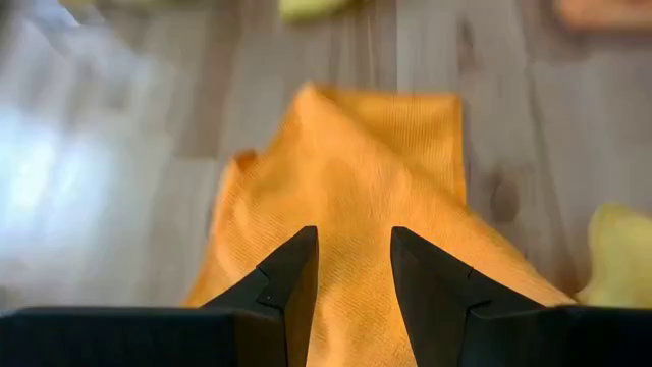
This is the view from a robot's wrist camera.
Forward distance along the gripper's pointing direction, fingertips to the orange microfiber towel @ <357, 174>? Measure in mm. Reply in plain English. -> About 94 millimeters along the axis.
